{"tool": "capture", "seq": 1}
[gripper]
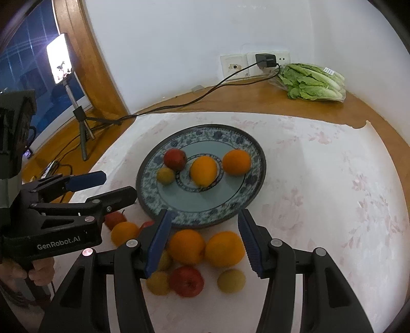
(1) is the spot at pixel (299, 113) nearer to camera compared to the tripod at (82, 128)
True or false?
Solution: true
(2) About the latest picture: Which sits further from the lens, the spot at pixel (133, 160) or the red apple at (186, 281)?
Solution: the spot at pixel (133, 160)
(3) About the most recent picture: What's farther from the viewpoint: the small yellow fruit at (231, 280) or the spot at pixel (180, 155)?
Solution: the spot at pixel (180, 155)
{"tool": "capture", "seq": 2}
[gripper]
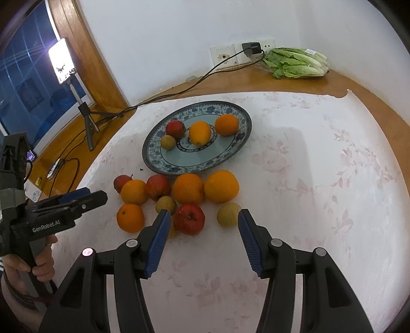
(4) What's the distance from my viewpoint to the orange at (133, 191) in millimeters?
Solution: 178 millimetres
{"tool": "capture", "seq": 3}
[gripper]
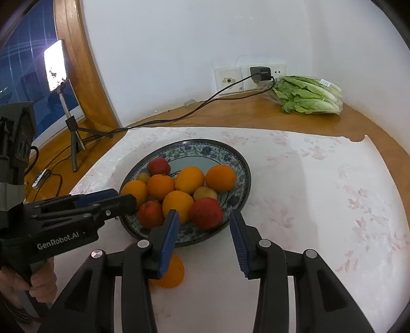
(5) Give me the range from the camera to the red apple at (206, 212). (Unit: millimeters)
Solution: 135 millimetres
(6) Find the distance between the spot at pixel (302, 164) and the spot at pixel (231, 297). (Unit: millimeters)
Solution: 190 millimetres
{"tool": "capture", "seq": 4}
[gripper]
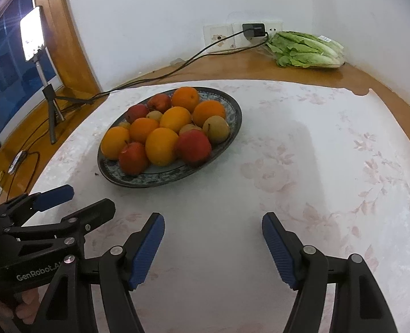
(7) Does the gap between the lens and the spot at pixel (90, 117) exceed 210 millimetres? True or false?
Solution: true
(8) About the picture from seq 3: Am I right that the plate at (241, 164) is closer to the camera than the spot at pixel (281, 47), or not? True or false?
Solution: true
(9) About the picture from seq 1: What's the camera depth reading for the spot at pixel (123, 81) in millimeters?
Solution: 368 millimetres
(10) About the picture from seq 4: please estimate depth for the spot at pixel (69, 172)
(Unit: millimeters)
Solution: 206 millimetres
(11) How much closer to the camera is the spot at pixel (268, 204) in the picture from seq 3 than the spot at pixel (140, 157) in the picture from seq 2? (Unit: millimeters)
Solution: 96 millimetres
